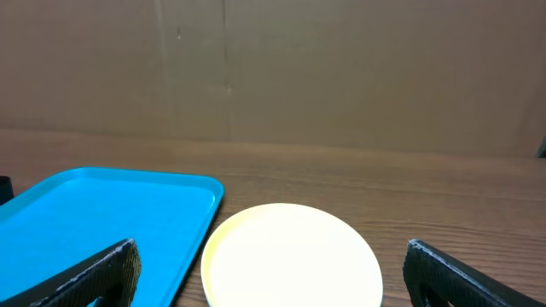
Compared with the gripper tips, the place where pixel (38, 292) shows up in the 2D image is lower.
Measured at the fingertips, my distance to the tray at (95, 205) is 16.4 inches.
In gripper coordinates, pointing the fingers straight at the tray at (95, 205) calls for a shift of 10.4 inches to the left and 6.8 inches down.
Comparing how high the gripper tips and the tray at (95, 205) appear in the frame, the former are lower.
